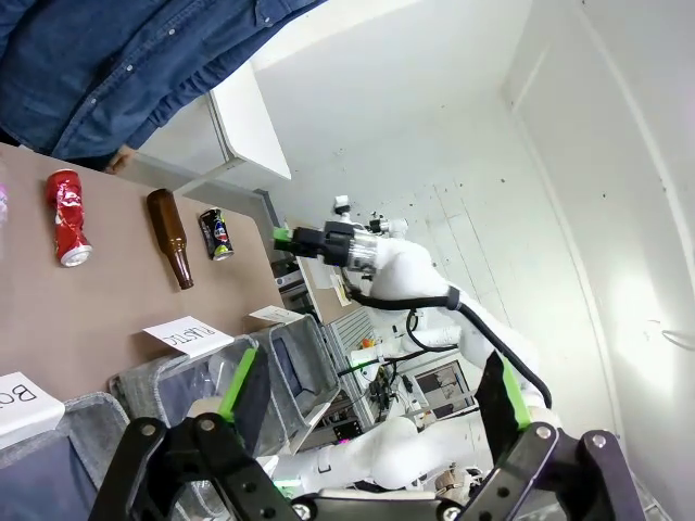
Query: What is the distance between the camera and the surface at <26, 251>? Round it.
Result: approx. 0.36 metres
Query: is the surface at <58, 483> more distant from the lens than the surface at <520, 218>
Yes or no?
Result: no
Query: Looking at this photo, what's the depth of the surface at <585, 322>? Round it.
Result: approx. 2.64 metres
